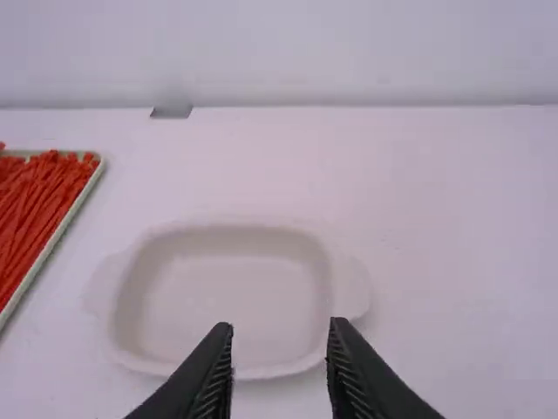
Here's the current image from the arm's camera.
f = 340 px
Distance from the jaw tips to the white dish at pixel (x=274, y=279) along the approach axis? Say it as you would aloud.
twenty centimetres
